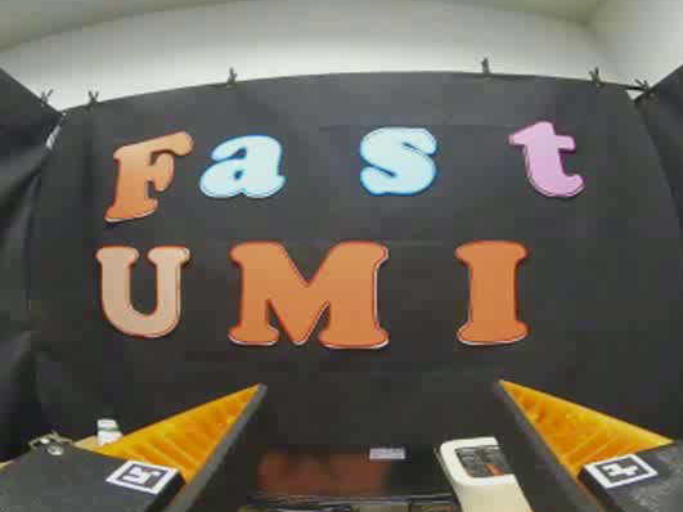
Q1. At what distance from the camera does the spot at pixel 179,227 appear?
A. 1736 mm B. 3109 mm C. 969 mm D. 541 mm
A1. C. 969 mm

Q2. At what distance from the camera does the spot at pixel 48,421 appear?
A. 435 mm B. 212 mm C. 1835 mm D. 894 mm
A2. D. 894 mm

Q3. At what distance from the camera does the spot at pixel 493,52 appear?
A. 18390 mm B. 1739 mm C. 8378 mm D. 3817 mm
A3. B. 1739 mm

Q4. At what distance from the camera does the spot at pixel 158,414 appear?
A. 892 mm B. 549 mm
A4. A. 892 mm

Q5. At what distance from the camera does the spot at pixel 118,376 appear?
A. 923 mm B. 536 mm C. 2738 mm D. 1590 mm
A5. A. 923 mm

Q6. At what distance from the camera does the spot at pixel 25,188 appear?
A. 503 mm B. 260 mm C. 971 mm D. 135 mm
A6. C. 971 mm

